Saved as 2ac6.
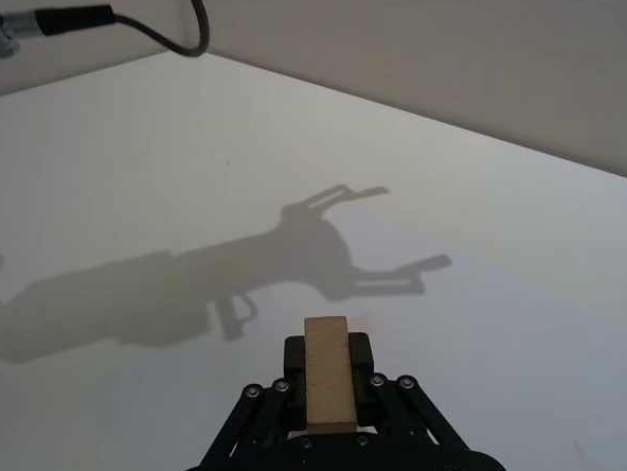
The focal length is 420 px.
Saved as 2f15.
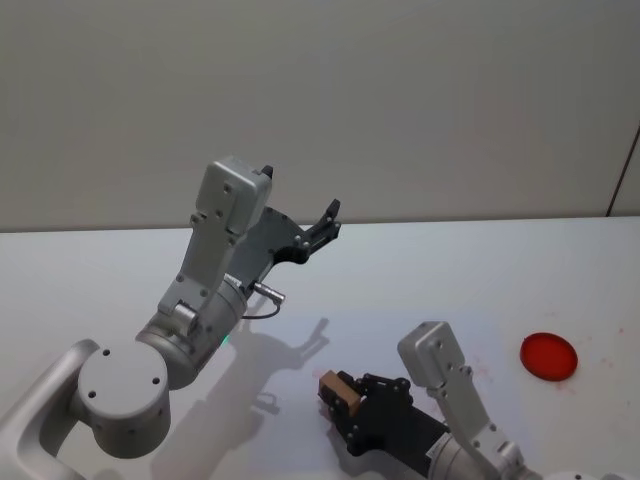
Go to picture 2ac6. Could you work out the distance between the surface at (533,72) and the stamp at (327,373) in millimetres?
About 336 mm apart.
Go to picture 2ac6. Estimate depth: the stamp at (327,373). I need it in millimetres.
Close to 149 mm.
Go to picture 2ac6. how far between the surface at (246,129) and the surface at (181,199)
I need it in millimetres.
It's about 122 mm.
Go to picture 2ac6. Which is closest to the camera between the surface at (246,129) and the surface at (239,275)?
The surface at (239,275) is closer to the camera.
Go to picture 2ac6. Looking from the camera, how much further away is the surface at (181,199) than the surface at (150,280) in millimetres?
64 mm, approximately.
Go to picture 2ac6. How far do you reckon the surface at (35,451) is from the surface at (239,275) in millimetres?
About 134 mm.
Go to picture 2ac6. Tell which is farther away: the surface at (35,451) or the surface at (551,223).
It would be the surface at (551,223).
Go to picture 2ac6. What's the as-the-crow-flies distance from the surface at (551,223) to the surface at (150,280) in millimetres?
Looks like 282 mm.
